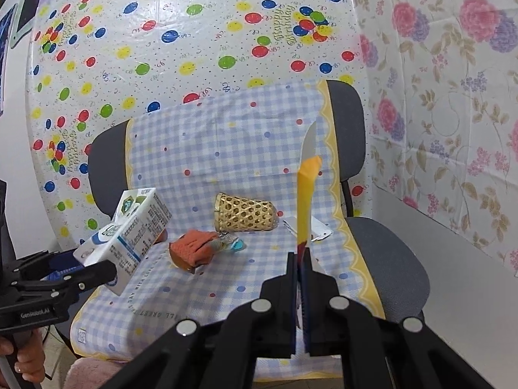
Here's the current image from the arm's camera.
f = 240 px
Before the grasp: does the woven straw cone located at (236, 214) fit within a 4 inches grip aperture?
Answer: yes
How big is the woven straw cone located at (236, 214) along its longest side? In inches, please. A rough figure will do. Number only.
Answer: 6
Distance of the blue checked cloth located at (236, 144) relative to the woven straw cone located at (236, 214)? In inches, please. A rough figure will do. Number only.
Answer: 7
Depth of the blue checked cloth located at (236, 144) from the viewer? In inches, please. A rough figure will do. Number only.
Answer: 22
